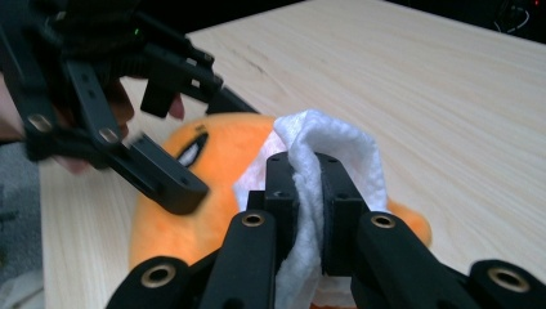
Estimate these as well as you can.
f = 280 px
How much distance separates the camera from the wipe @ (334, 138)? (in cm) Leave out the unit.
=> 11.0
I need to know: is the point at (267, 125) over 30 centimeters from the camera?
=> no
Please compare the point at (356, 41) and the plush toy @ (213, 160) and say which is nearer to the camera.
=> plush toy @ (213, 160)
